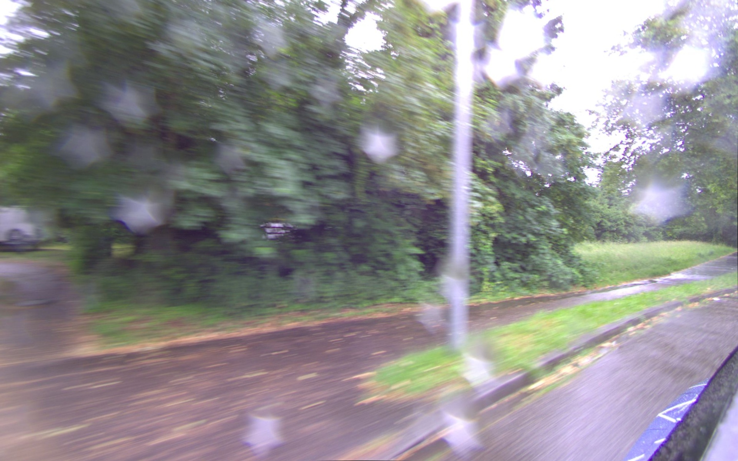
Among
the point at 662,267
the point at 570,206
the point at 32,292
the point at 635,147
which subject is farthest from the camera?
the point at 662,267

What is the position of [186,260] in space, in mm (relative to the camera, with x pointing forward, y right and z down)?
(8874, -4115, 767)

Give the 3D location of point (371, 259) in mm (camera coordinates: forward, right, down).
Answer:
(10605, 195, 897)

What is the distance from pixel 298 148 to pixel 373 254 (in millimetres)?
4266

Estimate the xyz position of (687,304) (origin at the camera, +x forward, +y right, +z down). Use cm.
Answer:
(783, 664, 155)

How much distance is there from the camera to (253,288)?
758 cm

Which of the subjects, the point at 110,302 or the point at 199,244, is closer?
the point at 110,302

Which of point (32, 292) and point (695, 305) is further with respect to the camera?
point (32, 292)

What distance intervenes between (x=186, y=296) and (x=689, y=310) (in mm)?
10056

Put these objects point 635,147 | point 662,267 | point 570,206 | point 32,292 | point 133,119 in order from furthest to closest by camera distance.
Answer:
point 662,267, point 635,147, point 570,206, point 32,292, point 133,119

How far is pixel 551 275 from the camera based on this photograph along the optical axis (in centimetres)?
1547

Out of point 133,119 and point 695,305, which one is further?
point 695,305

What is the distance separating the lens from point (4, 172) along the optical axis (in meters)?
11.4

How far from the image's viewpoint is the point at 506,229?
46.2ft

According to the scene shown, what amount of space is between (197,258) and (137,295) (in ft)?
4.58

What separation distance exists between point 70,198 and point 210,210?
221cm

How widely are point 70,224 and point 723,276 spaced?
23.8 m

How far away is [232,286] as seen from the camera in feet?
23.5

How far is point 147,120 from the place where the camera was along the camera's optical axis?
6327mm

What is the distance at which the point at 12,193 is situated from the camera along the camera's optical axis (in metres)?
9.05

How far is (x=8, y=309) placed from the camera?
7.76m

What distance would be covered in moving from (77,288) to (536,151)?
14488 mm

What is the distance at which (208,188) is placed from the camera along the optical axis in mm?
6156
